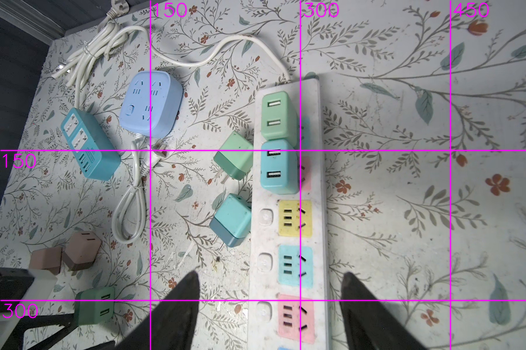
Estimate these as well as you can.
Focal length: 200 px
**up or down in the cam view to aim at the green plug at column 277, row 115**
up

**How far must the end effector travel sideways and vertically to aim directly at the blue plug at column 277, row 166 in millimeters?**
8 to the right, then 15 up

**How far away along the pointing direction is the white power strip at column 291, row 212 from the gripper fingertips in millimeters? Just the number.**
99

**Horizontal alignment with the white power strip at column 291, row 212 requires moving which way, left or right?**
right

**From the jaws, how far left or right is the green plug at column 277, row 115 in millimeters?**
8 to the right

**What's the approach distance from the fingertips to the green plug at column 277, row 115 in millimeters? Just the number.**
114

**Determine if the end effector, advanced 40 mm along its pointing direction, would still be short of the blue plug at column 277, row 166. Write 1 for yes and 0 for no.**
1

